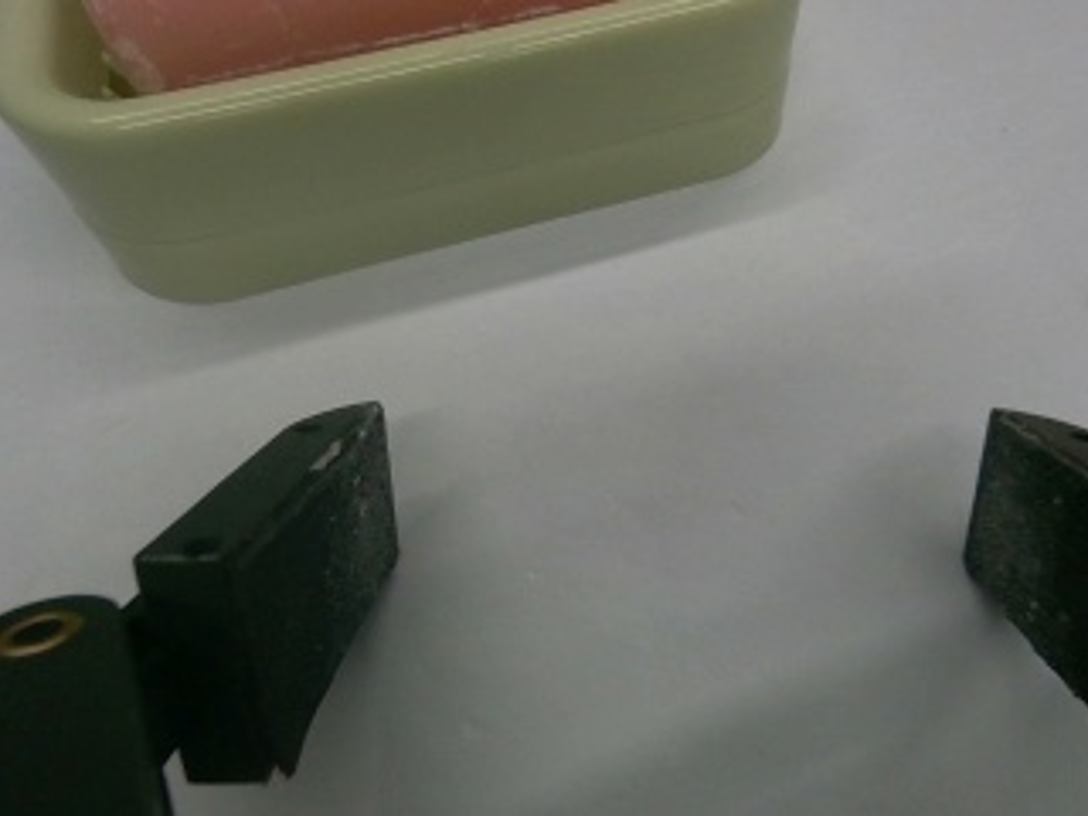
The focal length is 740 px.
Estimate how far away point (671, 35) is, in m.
0.108
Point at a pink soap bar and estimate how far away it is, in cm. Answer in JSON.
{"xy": [181, 42], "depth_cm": 9.7}
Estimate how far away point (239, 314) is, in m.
0.120
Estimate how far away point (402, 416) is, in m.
0.112
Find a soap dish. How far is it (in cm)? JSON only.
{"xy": [270, 178], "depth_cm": 10.6}
